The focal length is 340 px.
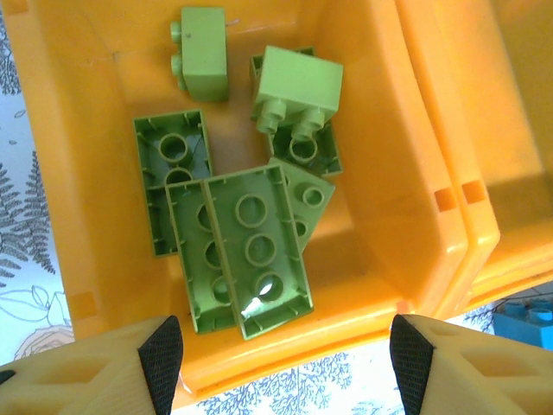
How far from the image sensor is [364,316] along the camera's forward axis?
13.8 centimetres

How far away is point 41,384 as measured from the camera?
60mm

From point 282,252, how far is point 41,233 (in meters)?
0.123

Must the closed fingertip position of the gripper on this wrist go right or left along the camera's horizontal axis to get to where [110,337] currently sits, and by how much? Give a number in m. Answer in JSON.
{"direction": "left", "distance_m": 0.041}

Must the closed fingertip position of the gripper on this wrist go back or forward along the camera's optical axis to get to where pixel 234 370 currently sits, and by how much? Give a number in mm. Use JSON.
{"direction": "forward", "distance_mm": 42}

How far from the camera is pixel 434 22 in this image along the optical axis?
0.113m

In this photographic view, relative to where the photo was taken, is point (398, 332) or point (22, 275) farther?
point (22, 275)

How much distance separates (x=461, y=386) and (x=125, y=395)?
6.2cm

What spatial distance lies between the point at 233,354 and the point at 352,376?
8.0 centimetres

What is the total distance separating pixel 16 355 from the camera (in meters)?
0.160

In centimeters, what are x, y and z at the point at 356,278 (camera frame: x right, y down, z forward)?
(3.8, 3.5, 16.5)

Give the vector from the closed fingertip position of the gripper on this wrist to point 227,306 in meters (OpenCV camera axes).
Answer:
(-0.024, 0.007, 0.049)

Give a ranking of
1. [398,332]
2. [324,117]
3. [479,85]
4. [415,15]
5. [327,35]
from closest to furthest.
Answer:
[398,332]
[415,15]
[324,117]
[327,35]
[479,85]

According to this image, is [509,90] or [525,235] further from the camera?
[509,90]

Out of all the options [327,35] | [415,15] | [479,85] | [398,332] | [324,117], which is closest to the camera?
[398,332]

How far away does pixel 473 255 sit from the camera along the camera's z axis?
111 mm

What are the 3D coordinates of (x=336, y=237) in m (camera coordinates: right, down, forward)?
(0.030, 0.016, 0.179)

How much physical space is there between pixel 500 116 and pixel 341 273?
0.133 metres

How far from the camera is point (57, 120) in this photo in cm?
9.7

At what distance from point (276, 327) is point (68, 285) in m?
0.075

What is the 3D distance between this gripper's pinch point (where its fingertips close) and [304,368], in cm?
9.5

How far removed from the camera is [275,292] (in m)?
0.135

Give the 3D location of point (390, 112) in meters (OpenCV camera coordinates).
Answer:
(0.039, -0.033, 0.117)

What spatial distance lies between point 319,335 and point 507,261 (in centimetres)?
8.9

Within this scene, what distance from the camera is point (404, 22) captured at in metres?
0.112

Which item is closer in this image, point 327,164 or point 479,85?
point 327,164

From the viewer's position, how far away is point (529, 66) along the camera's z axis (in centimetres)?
19.2
